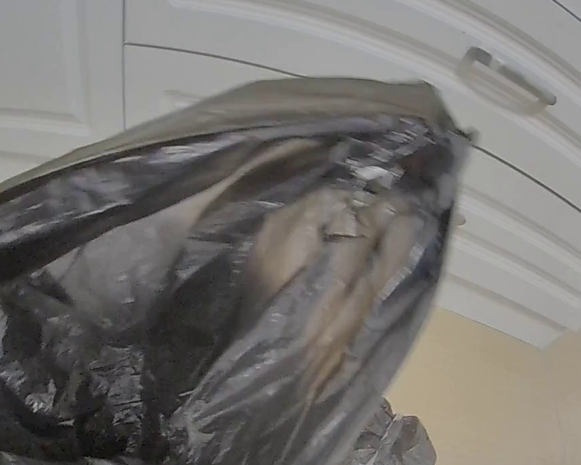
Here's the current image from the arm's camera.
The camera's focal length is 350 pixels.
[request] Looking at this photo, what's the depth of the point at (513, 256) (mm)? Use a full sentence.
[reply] The point at (513, 256) is at a depth of 486 mm.
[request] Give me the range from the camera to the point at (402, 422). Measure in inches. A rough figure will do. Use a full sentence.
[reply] The point at (402, 422) is at a depth of 12 in.
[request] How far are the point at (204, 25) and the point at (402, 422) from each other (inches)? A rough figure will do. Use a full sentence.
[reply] The estimated distance from the point at (402, 422) to the point at (204, 25) is 18 in.
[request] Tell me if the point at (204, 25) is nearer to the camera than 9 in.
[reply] No
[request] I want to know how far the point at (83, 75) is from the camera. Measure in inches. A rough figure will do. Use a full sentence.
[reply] The estimated depth of the point at (83, 75) from the camera is 15 in.
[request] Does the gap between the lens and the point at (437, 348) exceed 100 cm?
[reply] No
